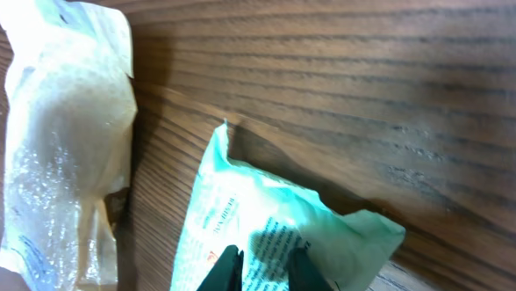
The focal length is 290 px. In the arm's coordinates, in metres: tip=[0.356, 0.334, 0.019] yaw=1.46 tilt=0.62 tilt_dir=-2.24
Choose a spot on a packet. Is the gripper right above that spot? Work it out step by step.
Packet: pixel (254, 211)
Going straight down, the gripper lands at: (274, 260)
Error right in the image ≈ -0.010 m
Error up in the image ≈ 0.015 m
Image right, in the arm's axes = (cos(yaw), sin(yaw)) = (cos(1.46), sin(1.46)) = (0.111, 0.994)
Image up, in the arm's axes = (-sin(yaw), cos(yaw)) = (-0.994, 0.111)
Move = error right × image right + error up × image up = -0.010 × (0.111, 0.994) + 0.015 × (-0.994, 0.111) = (-0.016, -0.008) m
Goal = tip + move = (0.356, 0.334) + (-0.016, -0.008) = (0.340, 0.326) m
Distance to move = √((-0.016)² + (-0.008)²) = 0.018 m
Lined up (within 0.02 m)? 0.018 < 0.02, so yes
